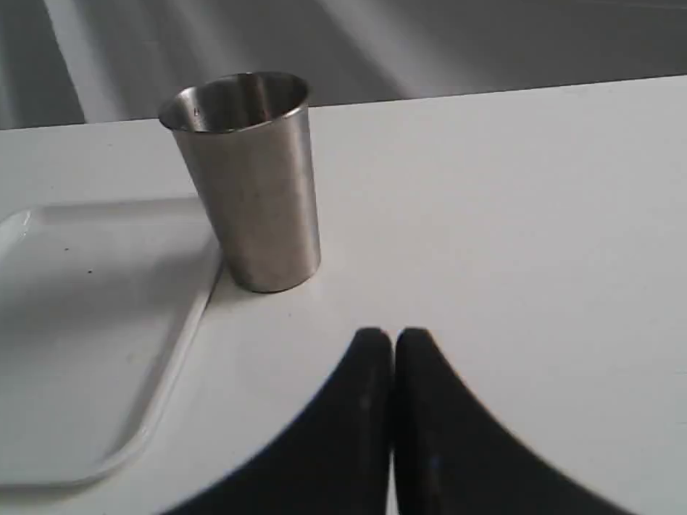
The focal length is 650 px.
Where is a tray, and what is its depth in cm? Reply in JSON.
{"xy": [44, 400], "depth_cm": 35.7}
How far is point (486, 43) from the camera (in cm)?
108.4
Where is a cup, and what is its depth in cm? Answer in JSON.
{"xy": [251, 185], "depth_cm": 37.1}
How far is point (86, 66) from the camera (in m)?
0.999
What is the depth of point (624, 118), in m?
0.586
